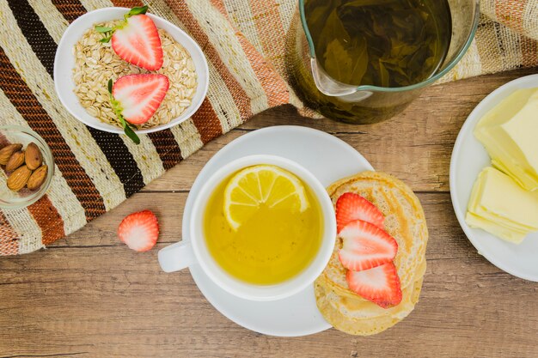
**Question:** The lemon slice @ [262, 193] — real length? Reply in plain English.
**Answer:** Best guess, 0.054 metres.

**Question:** What's the range from the camera to the lemon slice @ [262, 193]? Reply in plain English.
**Answer:** 0.513 metres or so.

**Question:** Please compute the straight-line distance between the white ceramic bowl @ [70, 63] and the white teacup @ [213, 269]. Reply in plain English.
**Answer:** Estimated: 0.182 metres.

**Question:** How wide is the white teacup @ [213, 269], for grasping purposes? Reply in plain English.
**Answer:** Looks like 0.095 metres.

